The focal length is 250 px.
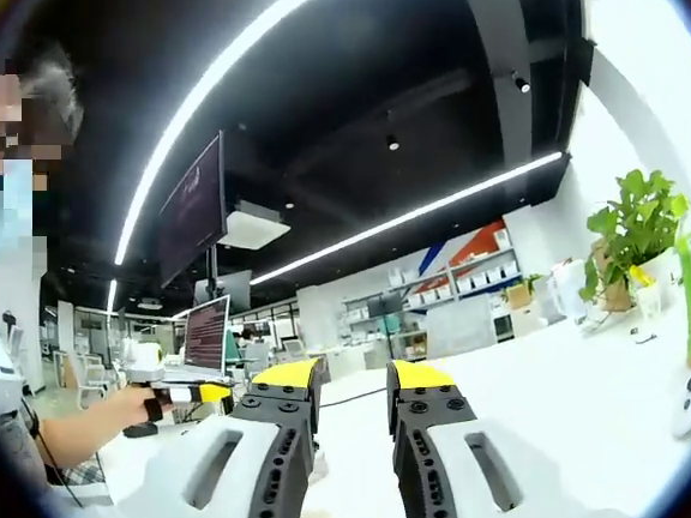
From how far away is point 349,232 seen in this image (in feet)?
14.70

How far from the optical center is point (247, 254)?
15.086ft

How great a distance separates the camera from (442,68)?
69.18 inches

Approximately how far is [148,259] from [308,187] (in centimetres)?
367.5

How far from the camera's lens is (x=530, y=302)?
2.16 metres

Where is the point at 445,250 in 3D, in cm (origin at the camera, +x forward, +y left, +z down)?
(537.4, -224.5, -18.9)

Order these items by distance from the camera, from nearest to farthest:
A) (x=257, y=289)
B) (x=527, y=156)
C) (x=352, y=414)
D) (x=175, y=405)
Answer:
(x=175, y=405) < (x=352, y=414) < (x=527, y=156) < (x=257, y=289)

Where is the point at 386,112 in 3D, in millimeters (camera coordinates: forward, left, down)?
(2250, -414, -1500)

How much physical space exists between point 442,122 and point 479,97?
1.810 ft

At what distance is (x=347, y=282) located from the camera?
6.09 meters

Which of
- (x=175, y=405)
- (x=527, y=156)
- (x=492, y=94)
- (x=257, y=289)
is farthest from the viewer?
(x=257, y=289)

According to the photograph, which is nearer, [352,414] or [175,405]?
[175,405]

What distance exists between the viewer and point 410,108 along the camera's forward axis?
2227 millimetres

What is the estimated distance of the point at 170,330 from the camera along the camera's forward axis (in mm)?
4945

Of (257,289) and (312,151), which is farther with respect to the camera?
(257,289)

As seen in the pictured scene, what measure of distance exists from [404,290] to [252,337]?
3.48 m

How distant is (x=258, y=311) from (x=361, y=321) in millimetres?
2460

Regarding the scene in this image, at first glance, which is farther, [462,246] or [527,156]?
[462,246]

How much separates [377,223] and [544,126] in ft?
10.49

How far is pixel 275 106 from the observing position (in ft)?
6.54

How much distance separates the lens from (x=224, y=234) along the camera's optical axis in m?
0.62

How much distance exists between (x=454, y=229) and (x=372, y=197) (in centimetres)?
236.5

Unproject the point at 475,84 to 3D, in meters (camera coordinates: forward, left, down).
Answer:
(1.897, -1.338, -1.799)
